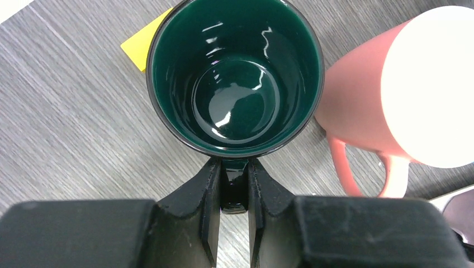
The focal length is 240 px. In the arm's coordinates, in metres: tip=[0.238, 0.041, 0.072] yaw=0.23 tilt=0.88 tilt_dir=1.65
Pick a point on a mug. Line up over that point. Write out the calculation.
Mug: at (396, 109)
Where the gripper would land: (232, 164)
Error right in the picture ≈ 0.074 m
Error up in the picture ≈ 0.032 m
Picture right, in the arm's axes = (cos(yaw), sin(yaw)) = (cos(0.23), sin(0.23)) = (0.974, 0.228)
Picture up, in the arm's axes = (-sin(yaw), cos(yaw)) = (-0.228, 0.974)
Move = error right · picture right + error up · picture up = 0.074 · (0.974, 0.228) + 0.032 · (-0.228, 0.974) = (0.065, 0.048) m
Goal = tip + move = (0.238, 0.041) + (0.065, 0.048) = (0.303, 0.089) m
Distance to move = √(0.065² + 0.048²) = 0.081 m
Already lined up (within 0.02 m)? 0.081 ≥ 0.02, so no
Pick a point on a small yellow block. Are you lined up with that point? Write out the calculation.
Small yellow block: at (135, 47)
Where the gripper would land: (232, 164)
Error right in the picture ≈ -0.067 m
Error up in the picture ≈ 0.085 m
Picture right, in the arm's axes = (cos(yaw), sin(yaw)) = (cos(0.23), sin(0.23)) = (0.974, 0.228)
Picture up, in the arm's axes = (-sin(yaw), cos(yaw)) = (-0.228, 0.974)
Move = error right · picture right + error up · picture up = -0.067 · (0.974, 0.228) + 0.085 · (-0.228, 0.974) = (-0.085, 0.068) m
Goal = tip + move = (0.238, 0.041) + (-0.085, 0.068) = (0.153, 0.109) m
Distance to move = √((-0.085)² + 0.068²) = 0.109 m
Lined up (within 0.02 m)? 0.109 ≥ 0.02, so no
